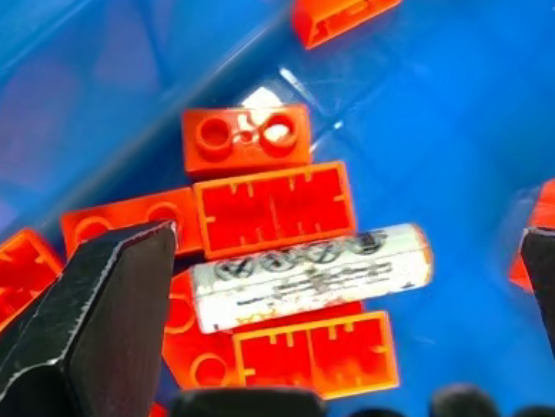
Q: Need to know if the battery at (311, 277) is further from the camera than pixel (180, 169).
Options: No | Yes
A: No
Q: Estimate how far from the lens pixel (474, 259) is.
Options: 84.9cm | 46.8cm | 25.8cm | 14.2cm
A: 14.2cm
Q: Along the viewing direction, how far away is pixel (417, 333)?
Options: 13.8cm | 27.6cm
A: 13.8cm
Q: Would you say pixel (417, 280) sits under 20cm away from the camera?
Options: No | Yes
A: Yes
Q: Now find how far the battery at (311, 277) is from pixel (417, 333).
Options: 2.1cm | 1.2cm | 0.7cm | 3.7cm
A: 3.7cm
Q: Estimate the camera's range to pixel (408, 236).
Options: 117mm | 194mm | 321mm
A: 117mm
